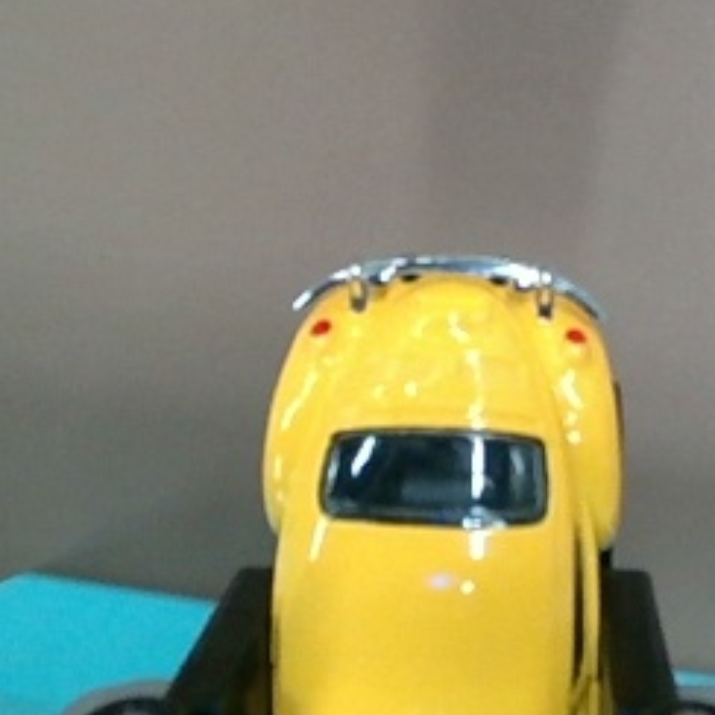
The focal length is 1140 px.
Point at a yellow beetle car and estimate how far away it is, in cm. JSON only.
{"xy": [441, 461], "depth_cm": 13.3}
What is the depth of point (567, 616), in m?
0.13
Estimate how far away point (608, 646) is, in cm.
13.6
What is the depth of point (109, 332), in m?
0.35
